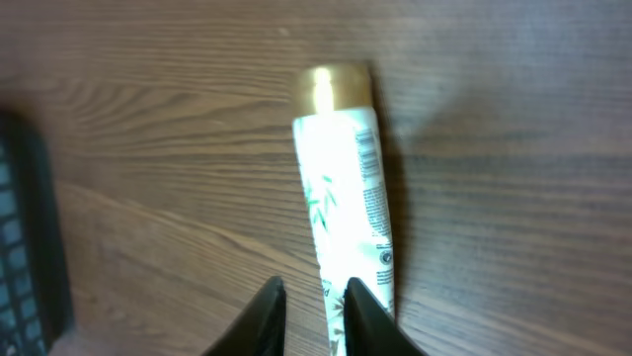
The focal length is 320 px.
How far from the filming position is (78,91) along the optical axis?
33.2 centimetres

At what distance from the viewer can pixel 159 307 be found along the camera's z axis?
37.4 centimetres

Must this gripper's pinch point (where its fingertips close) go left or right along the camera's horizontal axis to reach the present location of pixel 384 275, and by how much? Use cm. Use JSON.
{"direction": "right", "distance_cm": 4.3}

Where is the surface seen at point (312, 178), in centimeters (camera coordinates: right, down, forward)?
(0.0, 0.1, 18.7)

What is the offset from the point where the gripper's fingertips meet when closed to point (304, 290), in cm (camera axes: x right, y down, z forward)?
(-0.7, 6.2, 17.8)

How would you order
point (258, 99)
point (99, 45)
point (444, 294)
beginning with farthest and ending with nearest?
point (99, 45) > point (258, 99) > point (444, 294)

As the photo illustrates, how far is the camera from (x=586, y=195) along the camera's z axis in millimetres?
172

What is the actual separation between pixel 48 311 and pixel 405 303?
0.48m

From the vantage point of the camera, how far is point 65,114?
353mm

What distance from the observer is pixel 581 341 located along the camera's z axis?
19.2 centimetres

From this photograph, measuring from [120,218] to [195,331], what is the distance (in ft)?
0.50

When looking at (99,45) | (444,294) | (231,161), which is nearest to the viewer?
(444,294)

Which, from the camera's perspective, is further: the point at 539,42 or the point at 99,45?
the point at 99,45

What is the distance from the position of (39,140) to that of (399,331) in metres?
0.48

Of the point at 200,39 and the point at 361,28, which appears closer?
the point at 361,28

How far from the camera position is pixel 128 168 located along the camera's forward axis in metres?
0.33

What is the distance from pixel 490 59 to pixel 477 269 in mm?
129

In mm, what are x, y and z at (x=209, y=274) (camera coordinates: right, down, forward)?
(-103, 98, 320)

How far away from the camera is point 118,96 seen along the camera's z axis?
30.9cm

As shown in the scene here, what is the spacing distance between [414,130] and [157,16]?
0.23m

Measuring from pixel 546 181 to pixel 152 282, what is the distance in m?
0.39

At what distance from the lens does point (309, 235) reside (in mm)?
256

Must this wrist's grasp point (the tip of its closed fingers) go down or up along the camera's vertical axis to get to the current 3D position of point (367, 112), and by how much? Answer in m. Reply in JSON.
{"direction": "up", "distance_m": 0.072}

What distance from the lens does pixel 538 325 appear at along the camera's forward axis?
0.657 ft

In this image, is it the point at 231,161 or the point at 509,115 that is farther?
the point at 231,161

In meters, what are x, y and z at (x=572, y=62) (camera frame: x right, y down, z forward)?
(0.131, -0.058, 0.161)

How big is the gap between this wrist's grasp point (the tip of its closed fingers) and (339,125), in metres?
0.10
